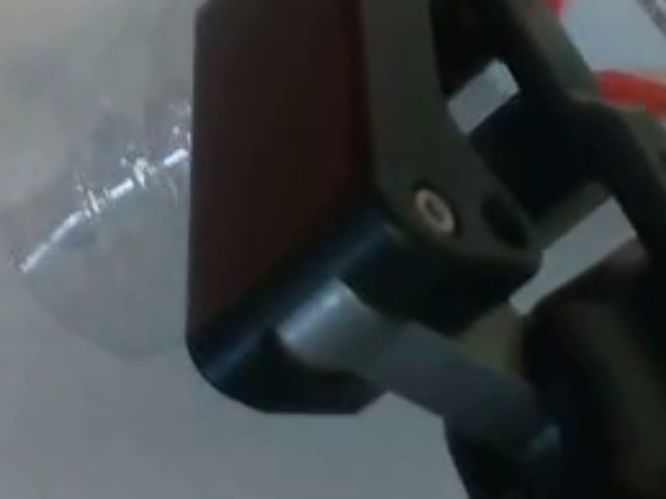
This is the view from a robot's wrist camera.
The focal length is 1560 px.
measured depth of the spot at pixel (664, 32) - 0.246m
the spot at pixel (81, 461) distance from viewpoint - 0.451m
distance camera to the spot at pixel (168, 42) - 0.336m
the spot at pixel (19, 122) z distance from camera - 0.356m
